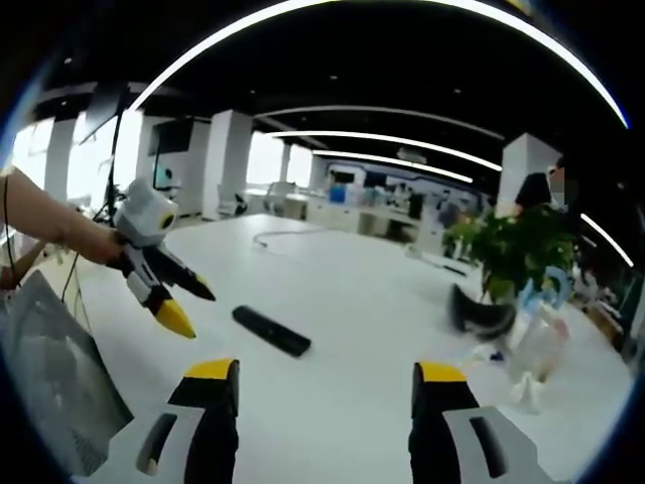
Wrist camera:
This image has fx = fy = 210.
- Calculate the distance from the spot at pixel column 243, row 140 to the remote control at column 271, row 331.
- Just about 403.6 cm.
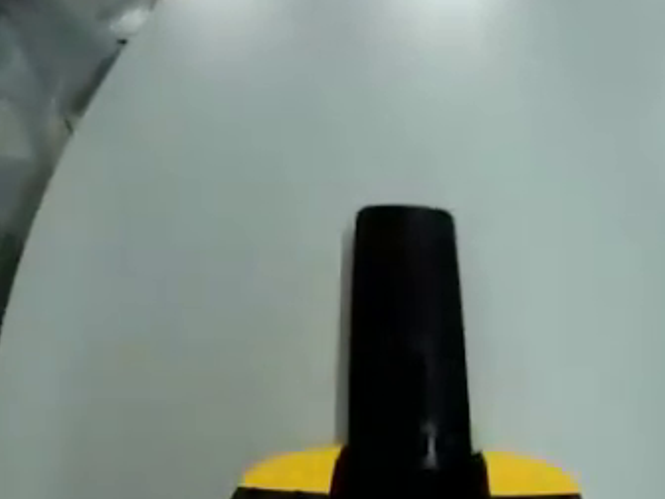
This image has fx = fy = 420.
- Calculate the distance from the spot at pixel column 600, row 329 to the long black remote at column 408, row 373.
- Just about 8.1 cm.
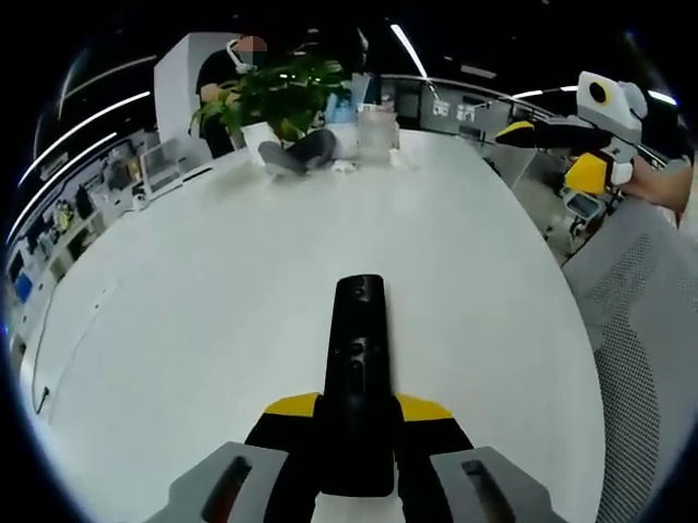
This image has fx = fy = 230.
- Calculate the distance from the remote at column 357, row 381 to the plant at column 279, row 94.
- Just about 52.2 cm.
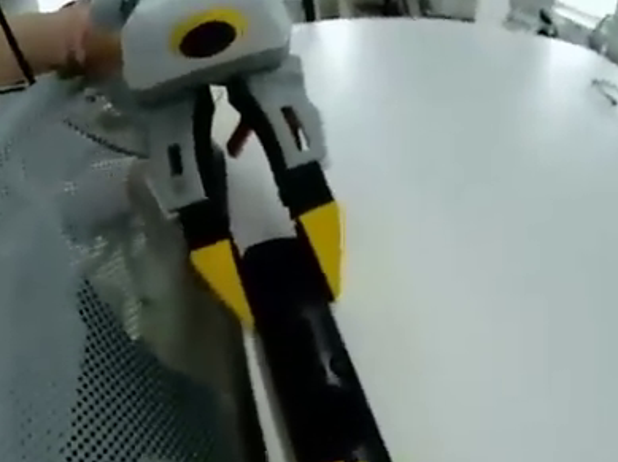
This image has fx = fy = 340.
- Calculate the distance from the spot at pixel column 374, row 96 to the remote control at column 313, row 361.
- Just about 30.6 cm.
